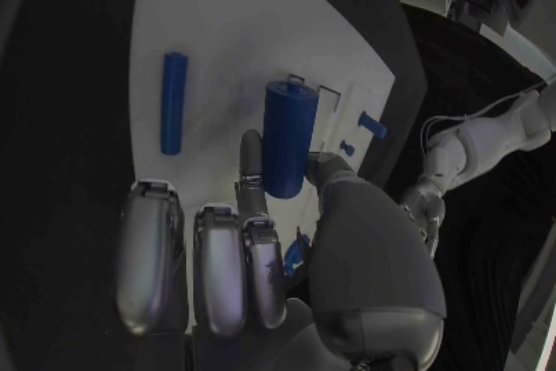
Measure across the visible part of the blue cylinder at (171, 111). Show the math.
Real size ≈ 5.0 cm
Endpoints: (168, 155), (176, 53)
Size in pixels = sqrt((176 - 168)^2 + (155 - 53)^2) = 102 px
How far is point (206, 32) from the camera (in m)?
0.095
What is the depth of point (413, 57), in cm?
33.2
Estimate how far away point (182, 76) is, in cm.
8.8
